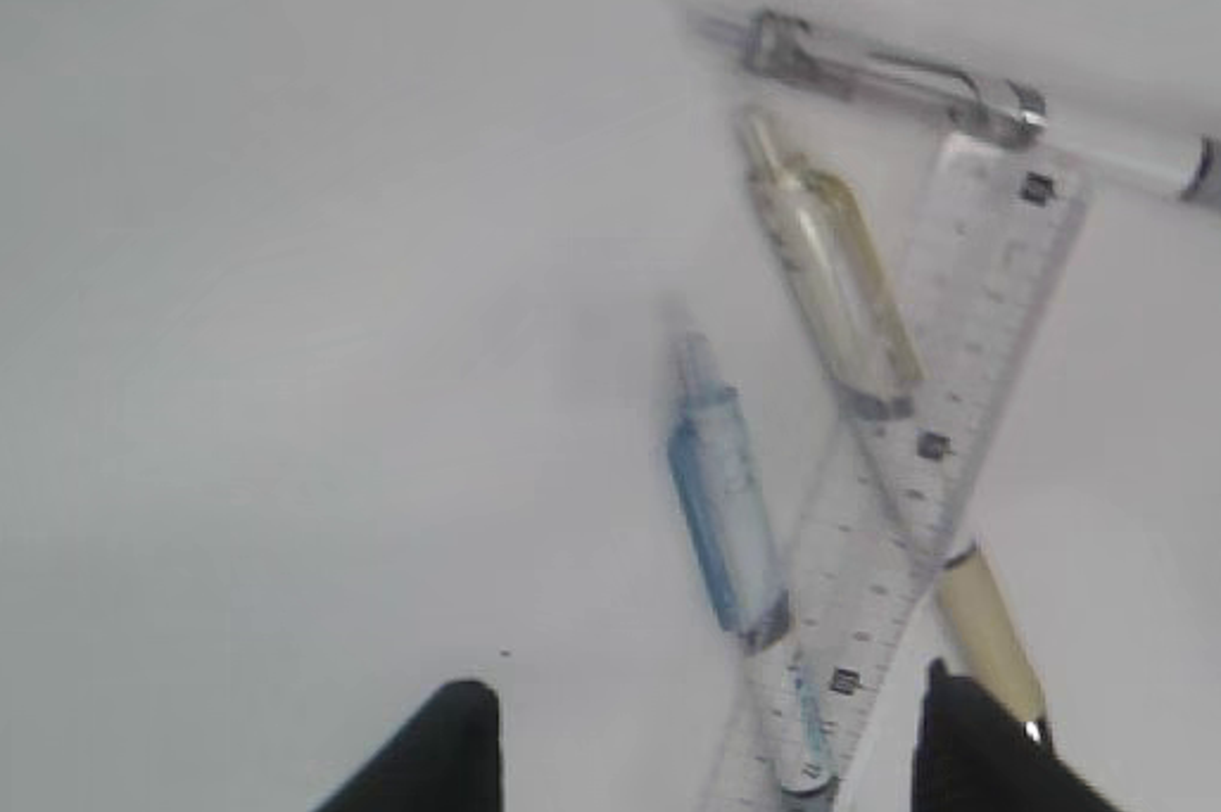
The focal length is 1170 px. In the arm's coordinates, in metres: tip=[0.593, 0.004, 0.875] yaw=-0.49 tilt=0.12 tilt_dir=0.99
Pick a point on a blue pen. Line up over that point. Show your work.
Blue pen: at (728, 509)
Spot straight below the gripper: (695, 485)
Error right in the image ≈ 0.006 m
Error up in the image ≈ -0.005 m
Image right, in the arm's axes = (cos(yaw), sin(yaw)) = (cos(-0.49), sin(-0.49)) = (0.882, -0.471)
Image up, in the arm's axes = (-sin(yaw), cos(yaw)) = (0.471, 0.882)
Move = error right × image right + error up × image up = 0.006 × (0.882, -0.471) + (-0.005) × (0.471, 0.882) = (0.003, -0.007) m
Goal = tip + move = (0.593, 0.004) + (0.003, -0.007) = (0.596, -0.003) m
Length of the move = √(0.003² + (-0.007)²) = 0.008 m
Lined up already (within 0.02 m)? 0.008 < 0.02, so yes
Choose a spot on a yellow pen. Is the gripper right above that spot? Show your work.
Yellow pen: at (837, 281)
Spot straight below the gripper: (695, 485)
Error right in the image ≈ 0.024 m
Error up in the image ≈ 0.039 m
Image right, in the arm's axes = (cos(yaw), sin(yaw)) = (cos(-0.49), sin(-0.49)) = (0.882, -0.471)
Image up, in the arm's axes = (-sin(yaw), cos(yaw)) = (0.471, 0.882)
Move = error right × image right + error up × image up = 0.024 × (0.882, -0.471) + 0.039 × (0.471, 0.882) = (0.040, 0.023) m
Goal = tip + move = (0.593, 0.004) + (0.040, 0.023) = (0.633, 0.027) m
Length of the move = √(0.040² + 0.023²) = 0.046 m
Lined up (within 0.02 m)? 0.046 ≥ 0.02, so no
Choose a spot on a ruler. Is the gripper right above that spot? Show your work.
Ruler: at (901, 542)
Spot straight below the gripper: (695, 485)
Error right in the image ≈ 0.041 m
Error up in the image ≈ -0.012 m
Image right, in the arm's axes = (cos(yaw), sin(yaw)) = (cos(-0.49), sin(-0.49)) = (0.882, -0.471)
Image up, in the arm's axes = (-sin(yaw), cos(yaw)) = (0.471, 0.882)
Move = error right × image right + error up × image up = 0.041 × (0.882, -0.471) + (-0.012) × (0.471, 0.882) = (0.031, -0.030) m
Goal = tip + move = (0.593, 0.004) + (0.031, -0.030) = (0.624, -0.026) m
Length of the move = √(0.031² + (-0.030)²) = 0.043 m
Lined up (within 0.02 m)? 0.043 ≥ 0.02, so no
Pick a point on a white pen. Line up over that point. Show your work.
White pen: at (1070, 129)
Spot straight below the gripper: (695, 485)
Error right in the image ≈ 0.066 m
Error up in the image ≈ 0.066 m
Image right, in the arm's axes = (cos(yaw), sin(yaw)) = (cos(-0.49), sin(-0.49)) = (0.882, -0.471)
Image up, in the arm's axes = (-sin(yaw), cos(yaw)) = (0.471, 0.882)
Move = error right × image right + error up × image up = 0.066 × (0.882, -0.471) + 0.066 × (0.471, 0.882) = (0.089, 0.027) m
Goal = tip + move = (0.593, 0.004) + (0.089, 0.027) = (0.682, 0.031) m
Length of the move = √(0.089² + 0.027²) = 0.093 m
Lined up already (within 0.02 m)? 0.093 ≥ 0.02, so no
